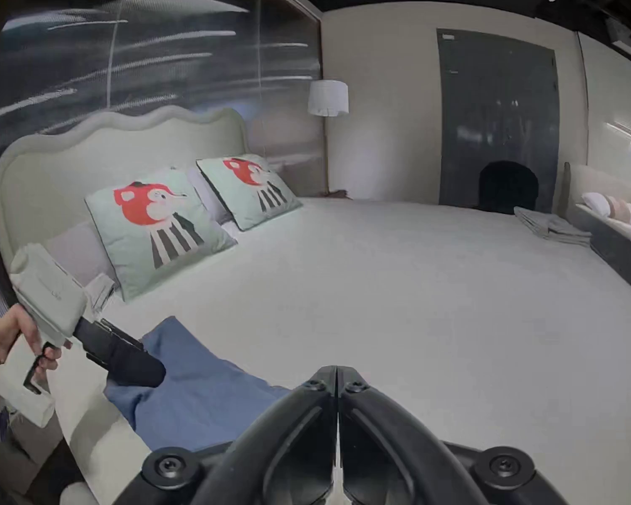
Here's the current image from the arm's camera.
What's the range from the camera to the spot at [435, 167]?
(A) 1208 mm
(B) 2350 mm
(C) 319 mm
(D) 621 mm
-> B
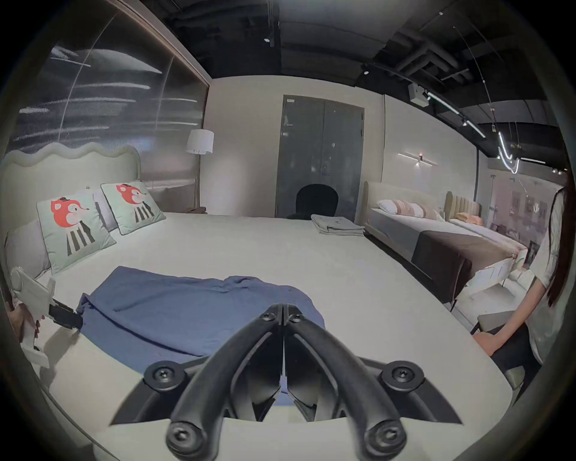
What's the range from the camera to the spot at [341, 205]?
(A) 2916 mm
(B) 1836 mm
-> A
